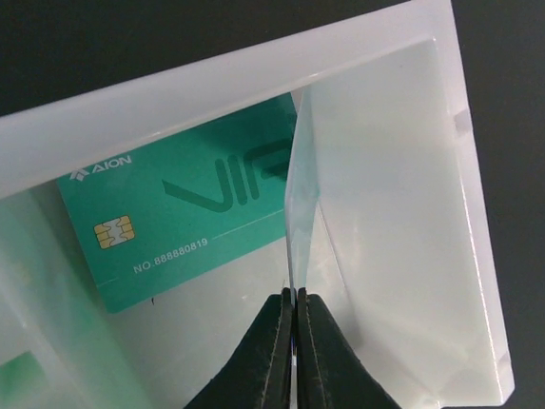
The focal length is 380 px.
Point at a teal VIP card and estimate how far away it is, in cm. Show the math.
Position in the image: (177, 202)
Endpoints: (82, 247), (287, 167)
Span in the image = √((287 − 82)² + (247 − 167)²) = 220 px
True span ≈ 8.0 cm
Depth = focal length × true span ÷ span in the image = 380 × 8.0 ÷ 220 = 13.8 cm
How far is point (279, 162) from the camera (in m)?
0.15
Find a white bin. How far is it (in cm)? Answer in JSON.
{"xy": [224, 62], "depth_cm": 6.5}
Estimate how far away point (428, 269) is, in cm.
13.3
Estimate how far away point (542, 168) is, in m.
0.28
